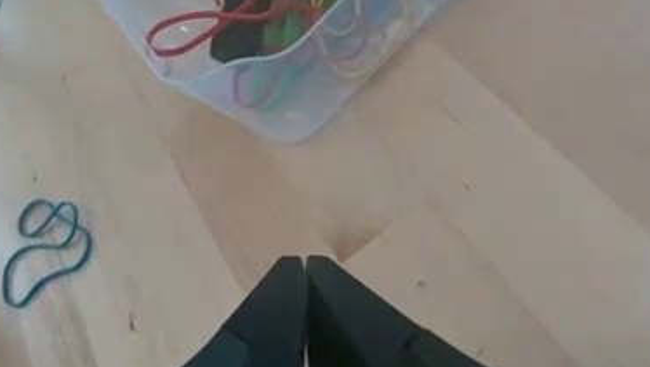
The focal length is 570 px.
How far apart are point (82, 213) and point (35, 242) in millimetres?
42

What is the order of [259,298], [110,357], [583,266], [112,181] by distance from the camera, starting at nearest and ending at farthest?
[259,298] → [583,266] → [110,357] → [112,181]

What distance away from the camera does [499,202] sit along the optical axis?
0.749ft

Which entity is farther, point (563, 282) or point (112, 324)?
point (112, 324)

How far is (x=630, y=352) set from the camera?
0.634 ft

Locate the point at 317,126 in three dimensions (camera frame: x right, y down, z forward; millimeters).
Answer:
(-5, -28, 277)

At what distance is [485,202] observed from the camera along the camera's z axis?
23.1 centimetres

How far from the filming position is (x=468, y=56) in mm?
257

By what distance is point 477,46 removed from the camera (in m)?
0.257

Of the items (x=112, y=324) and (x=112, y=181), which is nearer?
(x=112, y=324)

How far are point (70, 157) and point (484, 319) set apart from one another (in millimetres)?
273

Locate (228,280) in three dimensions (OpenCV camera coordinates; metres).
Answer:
(-0.047, 0.047, 0.267)

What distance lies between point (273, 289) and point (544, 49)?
19.6 cm

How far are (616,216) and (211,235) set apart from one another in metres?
0.175

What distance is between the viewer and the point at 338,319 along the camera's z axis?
3.19 inches

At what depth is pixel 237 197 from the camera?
0.283 metres

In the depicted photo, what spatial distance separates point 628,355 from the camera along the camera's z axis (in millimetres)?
193

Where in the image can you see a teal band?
(47, 249)
